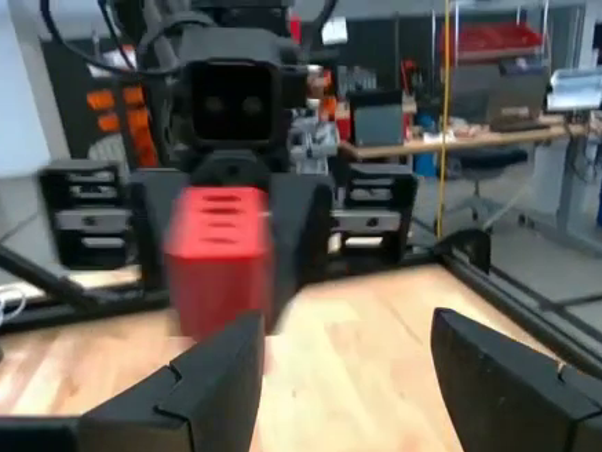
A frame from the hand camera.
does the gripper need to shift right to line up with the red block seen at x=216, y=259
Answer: no
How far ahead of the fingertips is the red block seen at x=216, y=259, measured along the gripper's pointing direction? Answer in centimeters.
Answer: 2.5 cm
